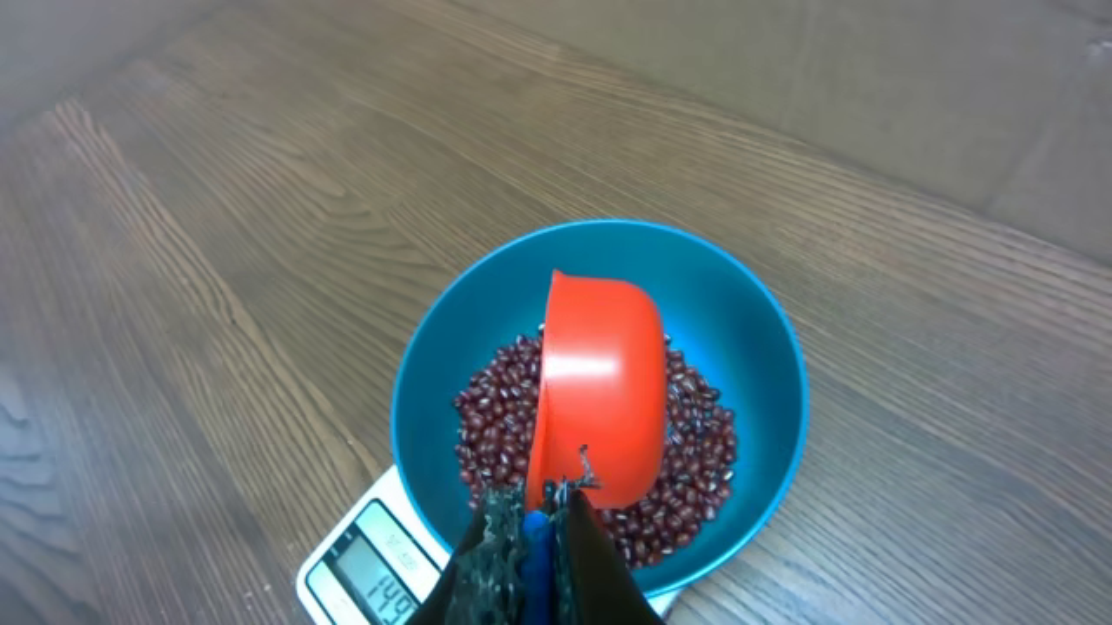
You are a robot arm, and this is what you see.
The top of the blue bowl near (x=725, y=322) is ten centimetres above the work surface.
